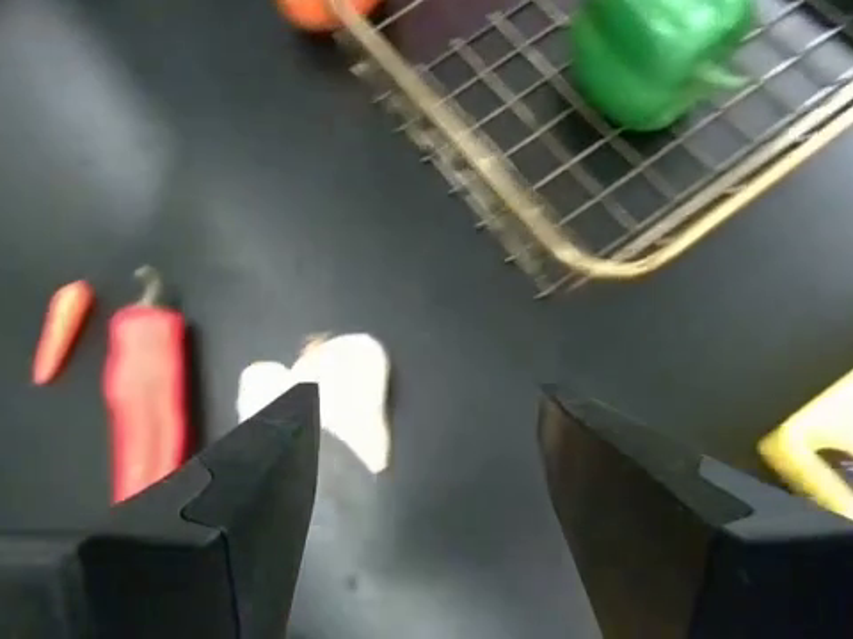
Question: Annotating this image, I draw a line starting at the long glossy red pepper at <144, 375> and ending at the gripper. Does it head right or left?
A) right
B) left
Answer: A

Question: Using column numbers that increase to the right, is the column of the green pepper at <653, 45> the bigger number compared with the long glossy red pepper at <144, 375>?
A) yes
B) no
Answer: A

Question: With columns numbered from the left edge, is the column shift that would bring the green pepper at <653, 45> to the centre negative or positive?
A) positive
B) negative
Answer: B

